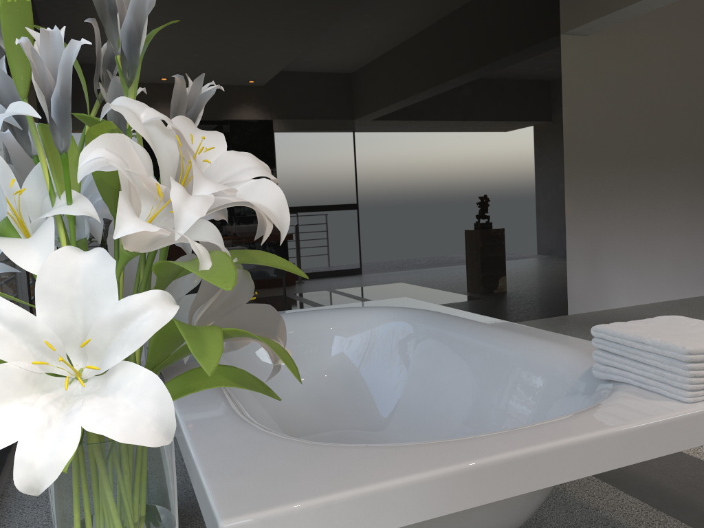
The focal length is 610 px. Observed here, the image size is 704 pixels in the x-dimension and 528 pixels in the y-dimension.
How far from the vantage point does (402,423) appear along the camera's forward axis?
8.26ft

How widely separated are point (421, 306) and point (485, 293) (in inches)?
81.9

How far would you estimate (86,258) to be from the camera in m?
0.57

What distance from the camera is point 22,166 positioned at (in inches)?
30.2

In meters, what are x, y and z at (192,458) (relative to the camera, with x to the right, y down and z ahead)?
(-0.32, 0.40, 1.22)

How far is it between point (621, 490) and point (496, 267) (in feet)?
9.56

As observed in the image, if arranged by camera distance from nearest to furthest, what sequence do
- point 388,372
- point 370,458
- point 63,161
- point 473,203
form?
point 63,161 < point 370,458 < point 388,372 < point 473,203

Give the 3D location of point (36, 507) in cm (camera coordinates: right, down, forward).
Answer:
(-110, 87, 213)

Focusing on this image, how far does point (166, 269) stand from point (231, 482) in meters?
0.57

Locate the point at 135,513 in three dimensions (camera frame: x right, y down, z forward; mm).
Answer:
(-238, 280, 668)

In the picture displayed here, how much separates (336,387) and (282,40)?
8.12 feet

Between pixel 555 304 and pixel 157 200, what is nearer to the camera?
pixel 157 200

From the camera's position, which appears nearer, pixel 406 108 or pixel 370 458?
pixel 370 458

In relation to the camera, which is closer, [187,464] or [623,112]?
[187,464]

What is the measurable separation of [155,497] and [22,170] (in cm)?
43

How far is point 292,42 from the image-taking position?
413 cm

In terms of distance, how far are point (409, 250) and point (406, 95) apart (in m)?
1.14

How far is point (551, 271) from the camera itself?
5.05 metres

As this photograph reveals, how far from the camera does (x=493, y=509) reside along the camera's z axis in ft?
4.64

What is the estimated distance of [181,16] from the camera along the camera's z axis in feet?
12.6

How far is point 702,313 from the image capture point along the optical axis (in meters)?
4.92

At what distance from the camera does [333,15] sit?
4227 mm

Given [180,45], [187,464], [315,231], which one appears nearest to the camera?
[187,464]
